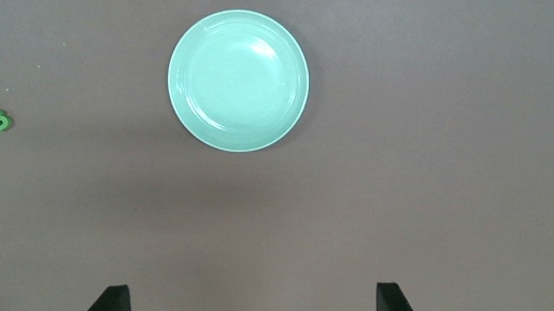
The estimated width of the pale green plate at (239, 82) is 199 mm.
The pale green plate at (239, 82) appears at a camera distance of 605 mm.
